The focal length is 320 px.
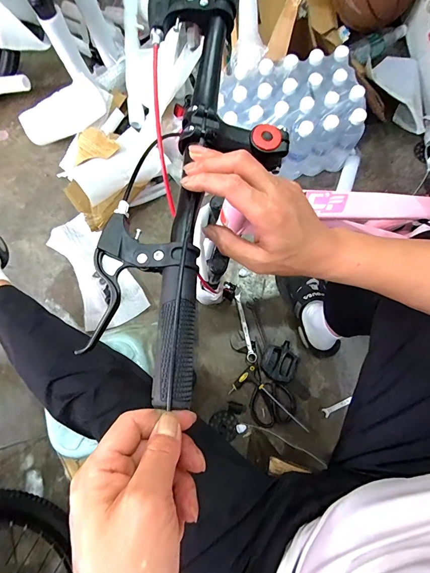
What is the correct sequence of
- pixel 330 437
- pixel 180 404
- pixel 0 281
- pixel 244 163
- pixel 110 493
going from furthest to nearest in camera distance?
pixel 330 437
pixel 0 281
pixel 244 163
pixel 180 404
pixel 110 493

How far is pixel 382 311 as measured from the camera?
454 mm

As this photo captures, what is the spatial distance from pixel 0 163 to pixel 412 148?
4.139 ft

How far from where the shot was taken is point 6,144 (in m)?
1.007

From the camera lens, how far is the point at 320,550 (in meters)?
0.324

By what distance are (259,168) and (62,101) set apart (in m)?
0.862

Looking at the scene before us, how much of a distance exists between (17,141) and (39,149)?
0.080 metres

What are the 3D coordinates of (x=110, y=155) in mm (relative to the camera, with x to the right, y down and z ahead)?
(-277, -346, 860)

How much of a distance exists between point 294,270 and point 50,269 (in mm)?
813

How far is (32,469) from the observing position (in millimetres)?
825

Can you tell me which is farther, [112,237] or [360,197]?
[360,197]

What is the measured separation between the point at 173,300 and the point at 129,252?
0.212ft

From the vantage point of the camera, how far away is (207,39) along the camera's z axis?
353mm

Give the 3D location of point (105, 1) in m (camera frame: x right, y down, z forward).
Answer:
(-0.371, -0.964, 1.099)

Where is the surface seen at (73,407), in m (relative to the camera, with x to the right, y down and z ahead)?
(-0.244, 0.209, 0.561)

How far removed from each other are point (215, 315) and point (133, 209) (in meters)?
0.379

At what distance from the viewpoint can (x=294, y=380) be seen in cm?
84.5

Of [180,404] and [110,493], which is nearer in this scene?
[110,493]

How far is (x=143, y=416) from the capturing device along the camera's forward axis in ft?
0.784

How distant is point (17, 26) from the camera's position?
2.480ft

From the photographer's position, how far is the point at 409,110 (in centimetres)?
91.8

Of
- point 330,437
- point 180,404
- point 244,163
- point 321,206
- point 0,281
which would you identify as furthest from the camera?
point 330,437

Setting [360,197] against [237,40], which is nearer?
[360,197]
